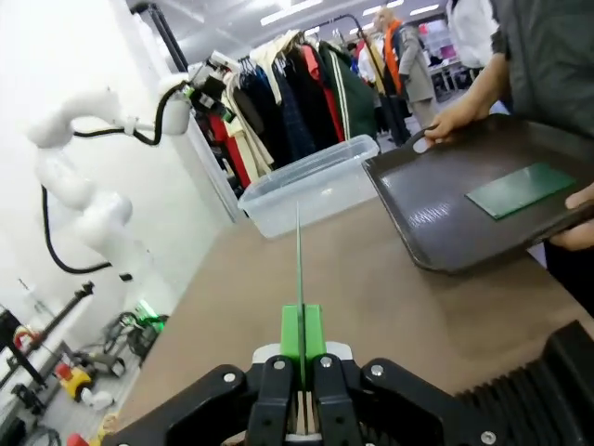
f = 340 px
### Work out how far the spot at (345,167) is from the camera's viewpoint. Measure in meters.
0.655

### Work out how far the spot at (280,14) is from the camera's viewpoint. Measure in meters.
4.575

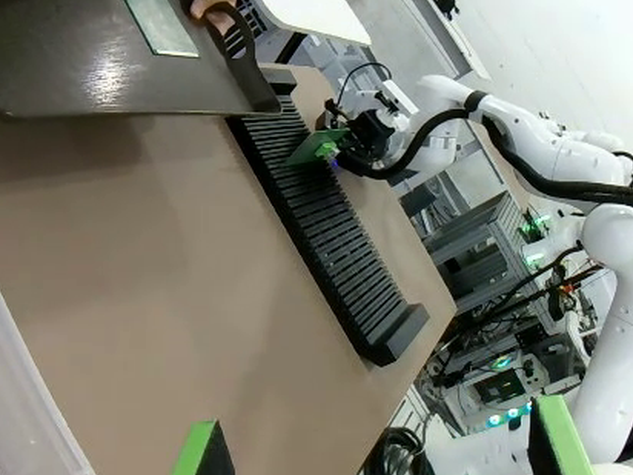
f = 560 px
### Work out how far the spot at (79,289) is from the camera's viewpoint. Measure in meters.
0.469

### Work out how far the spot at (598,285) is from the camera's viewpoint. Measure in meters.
2.681

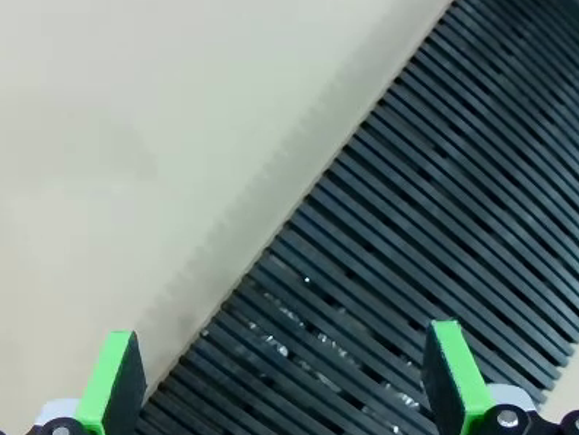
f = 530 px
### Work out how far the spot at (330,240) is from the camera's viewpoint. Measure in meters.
0.246

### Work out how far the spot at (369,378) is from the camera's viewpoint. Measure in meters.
0.240

